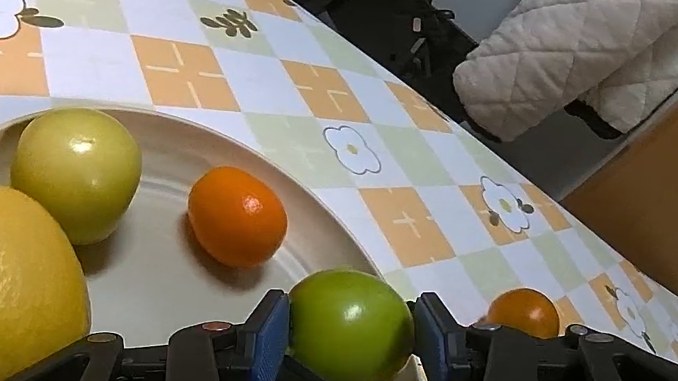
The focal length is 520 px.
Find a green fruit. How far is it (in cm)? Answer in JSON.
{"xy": [353, 337], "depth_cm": 14.6}
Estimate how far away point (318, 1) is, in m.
1.159
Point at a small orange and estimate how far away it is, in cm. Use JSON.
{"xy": [238, 216], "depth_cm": 19.2}
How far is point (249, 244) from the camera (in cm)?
19.4
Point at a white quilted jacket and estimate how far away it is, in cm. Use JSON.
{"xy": [607, 24], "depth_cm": 69.4}
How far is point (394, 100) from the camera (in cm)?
41.6
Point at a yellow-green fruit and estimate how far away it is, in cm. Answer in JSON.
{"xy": [78, 173], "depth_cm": 14.7}
